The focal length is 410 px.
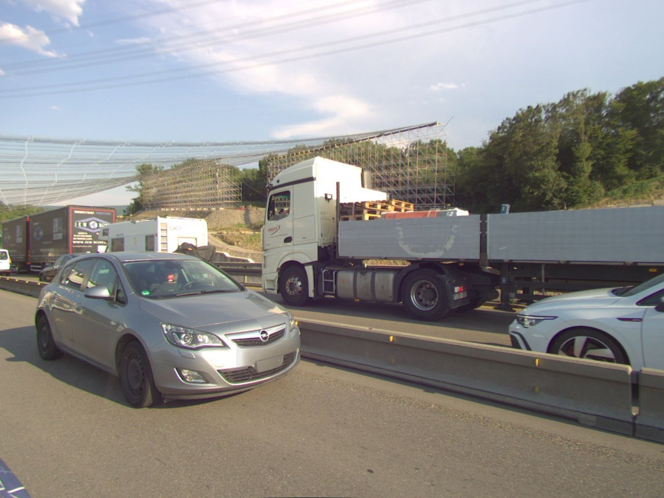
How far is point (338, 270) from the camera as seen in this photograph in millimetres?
9965

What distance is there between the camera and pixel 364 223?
9.26 metres

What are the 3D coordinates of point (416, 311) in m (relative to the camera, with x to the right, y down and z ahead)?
(1.72, 1.24, 8.51)

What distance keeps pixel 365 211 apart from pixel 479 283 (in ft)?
9.25

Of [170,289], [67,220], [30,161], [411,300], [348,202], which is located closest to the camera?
[170,289]

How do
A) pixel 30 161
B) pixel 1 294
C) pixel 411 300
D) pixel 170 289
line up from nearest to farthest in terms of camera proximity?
pixel 170 289 < pixel 411 300 < pixel 1 294 < pixel 30 161

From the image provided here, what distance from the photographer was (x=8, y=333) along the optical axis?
734 centimetres

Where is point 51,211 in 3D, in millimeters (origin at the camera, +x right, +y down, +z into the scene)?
(-16695, -2173, 23835)

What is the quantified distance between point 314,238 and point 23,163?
74.5 metres

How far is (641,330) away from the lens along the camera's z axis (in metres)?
4.02

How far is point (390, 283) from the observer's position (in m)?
8.93

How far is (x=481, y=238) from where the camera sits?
7625 mm

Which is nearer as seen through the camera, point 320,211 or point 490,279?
point 490,279

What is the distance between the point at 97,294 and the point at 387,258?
5739 millimetres

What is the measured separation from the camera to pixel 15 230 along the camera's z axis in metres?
29.2

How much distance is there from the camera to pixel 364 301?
961 centimetres

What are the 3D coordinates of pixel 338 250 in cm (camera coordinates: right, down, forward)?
(17, 3, 1017)

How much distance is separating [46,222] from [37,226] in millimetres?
2237

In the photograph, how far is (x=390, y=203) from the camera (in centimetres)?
1087

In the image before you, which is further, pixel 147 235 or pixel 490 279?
pixel 147 235

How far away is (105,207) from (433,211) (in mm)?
20958

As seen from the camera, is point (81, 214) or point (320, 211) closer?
point (320, 211)

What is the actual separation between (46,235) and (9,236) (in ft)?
32.4
